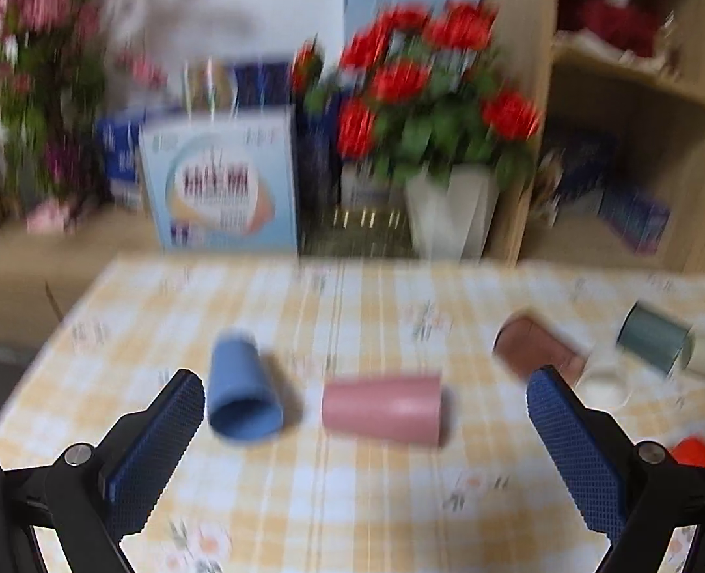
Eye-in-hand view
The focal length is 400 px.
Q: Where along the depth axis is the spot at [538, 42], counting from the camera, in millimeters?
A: approx. 422 millimeters
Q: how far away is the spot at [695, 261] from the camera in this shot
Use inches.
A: approx. 23.3 inches
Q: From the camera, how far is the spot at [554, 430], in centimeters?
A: approx. 9.3 centimeters
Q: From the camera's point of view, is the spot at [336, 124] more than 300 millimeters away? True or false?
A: true
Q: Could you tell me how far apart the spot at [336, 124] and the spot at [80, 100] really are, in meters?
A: approx. 0.685 meters
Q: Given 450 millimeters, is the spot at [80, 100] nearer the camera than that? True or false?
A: false
